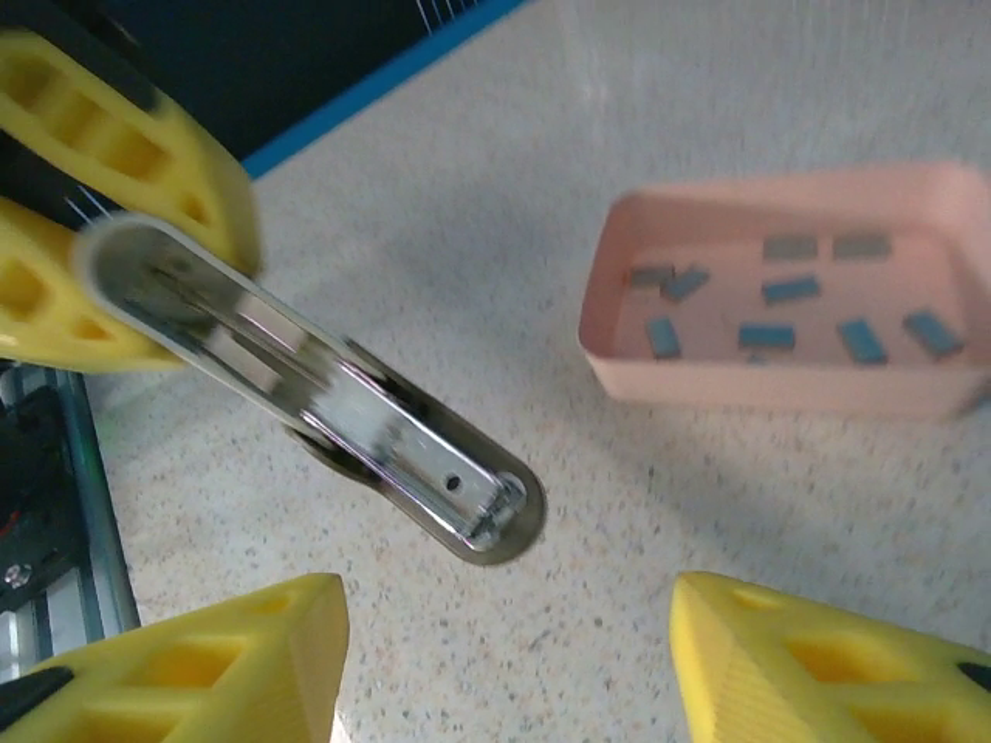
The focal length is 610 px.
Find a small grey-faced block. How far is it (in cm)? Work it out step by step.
Position in the image: (779, 246)
Endpoints: (764, 248), (816, 248)
Apparent size = 816 − 764 = 52 px
Physical size ≈ 2.7 cm
Distance from the camera = focal length × physical size / apparent size = 610 × 2.7 / 52 = 31.7 cm
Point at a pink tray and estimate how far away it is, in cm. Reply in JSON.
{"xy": [931, 208], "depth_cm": 30.7}
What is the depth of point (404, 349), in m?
0.397
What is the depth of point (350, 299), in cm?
44.9
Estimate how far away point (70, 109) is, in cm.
12.1
